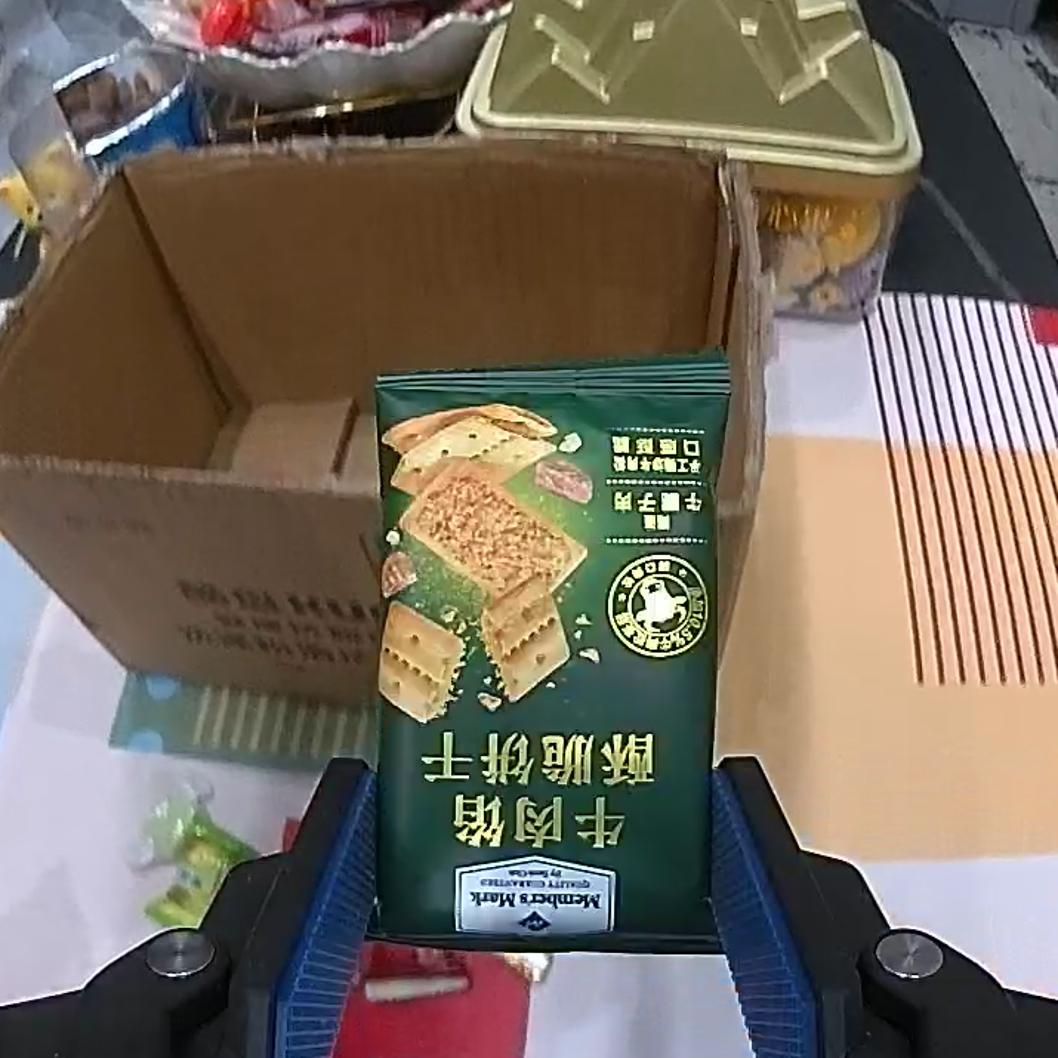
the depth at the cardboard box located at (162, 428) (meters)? 0.365 m
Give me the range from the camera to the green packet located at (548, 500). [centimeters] 12.6 cm
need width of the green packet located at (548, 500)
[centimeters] 4.5 cm
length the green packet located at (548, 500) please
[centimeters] 8.2 cm
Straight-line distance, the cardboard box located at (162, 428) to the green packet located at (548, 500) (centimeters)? 29.2 cm
